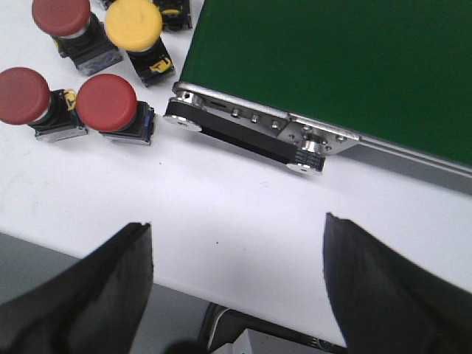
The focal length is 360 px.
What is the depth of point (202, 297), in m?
0.29
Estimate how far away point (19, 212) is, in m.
0.29
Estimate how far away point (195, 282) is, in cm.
29.3
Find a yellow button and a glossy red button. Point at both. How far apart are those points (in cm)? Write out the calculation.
Yellow button: pixel (133, 21), depth ≈ 24.2 cm
Glossy red button: pixel (25, 95), depth ≈ 23.5 cm
Gap across the image ≈ 8.4 cm
Depth gap = 24.2 − 23.5 = 0.7 cm
Distance = √(gap across the image² + depth gap²) = √(8.4² + 0.7²) = 8.4 cm
